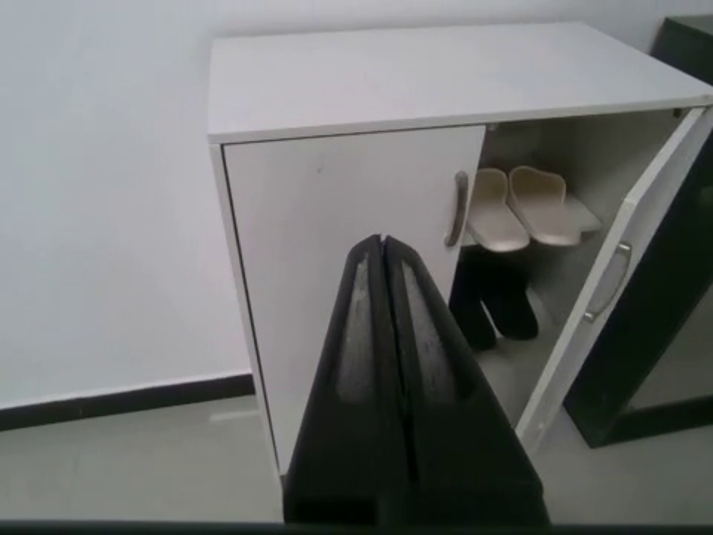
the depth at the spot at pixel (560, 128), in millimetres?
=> The spot at pixel (560, 128) sits about 825 millimetres away.
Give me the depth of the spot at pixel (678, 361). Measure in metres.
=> The spot at pixel (678, 361) sits about 0.924 metres away.
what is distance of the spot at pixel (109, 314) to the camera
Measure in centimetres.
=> 94.2 centimetres from the camera.
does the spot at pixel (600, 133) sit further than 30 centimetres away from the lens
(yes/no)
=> yes
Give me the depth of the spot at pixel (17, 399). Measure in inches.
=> Close to 41.1 inches.
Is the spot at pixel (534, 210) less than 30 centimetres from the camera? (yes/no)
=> no
